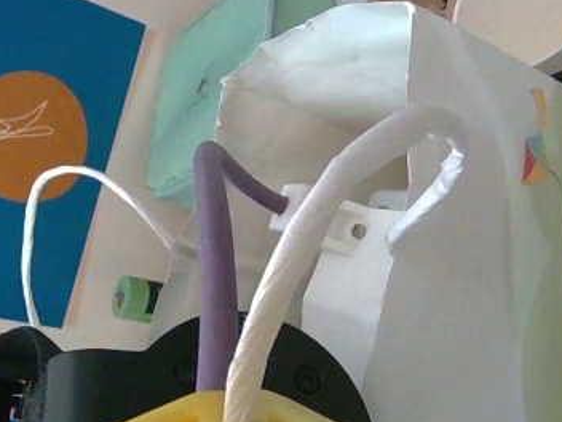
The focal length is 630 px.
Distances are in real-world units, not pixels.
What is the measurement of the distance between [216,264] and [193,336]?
1.32 inches

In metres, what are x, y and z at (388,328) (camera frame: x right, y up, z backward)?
(0.024, -0.026, -0.144)

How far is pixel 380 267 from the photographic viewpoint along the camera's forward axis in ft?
0.48

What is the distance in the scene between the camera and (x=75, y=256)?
79.0cm

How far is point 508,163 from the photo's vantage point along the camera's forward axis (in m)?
0.16

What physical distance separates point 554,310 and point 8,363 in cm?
15.9

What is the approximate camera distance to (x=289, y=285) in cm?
8.7

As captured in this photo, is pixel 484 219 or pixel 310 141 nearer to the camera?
pixel 484 219

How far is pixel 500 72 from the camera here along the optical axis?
16.3 cm

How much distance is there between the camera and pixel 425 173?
5.91 inches

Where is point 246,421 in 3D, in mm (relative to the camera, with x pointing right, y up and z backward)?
(-4, -26, -79)

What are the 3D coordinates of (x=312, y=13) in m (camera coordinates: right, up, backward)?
(0.032, 0.208, -0.662)

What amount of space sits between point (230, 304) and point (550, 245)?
0.11 metres

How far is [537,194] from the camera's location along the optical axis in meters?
0.17

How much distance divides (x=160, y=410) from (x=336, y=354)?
2.84 inches

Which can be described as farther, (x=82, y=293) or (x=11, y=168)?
(x=82, y=293)

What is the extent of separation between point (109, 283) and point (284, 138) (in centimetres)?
62.3

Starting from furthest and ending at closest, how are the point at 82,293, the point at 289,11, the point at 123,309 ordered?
the point at 82,293, the point at 123,309, the point at 289,11

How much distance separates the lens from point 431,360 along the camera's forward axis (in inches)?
5.93

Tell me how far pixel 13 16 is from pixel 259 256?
2.038ft

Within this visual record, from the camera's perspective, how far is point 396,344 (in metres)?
0.14

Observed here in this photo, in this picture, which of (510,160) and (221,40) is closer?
(510,160)

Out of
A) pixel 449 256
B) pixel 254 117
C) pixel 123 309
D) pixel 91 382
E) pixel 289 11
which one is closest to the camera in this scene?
pixel 91 382
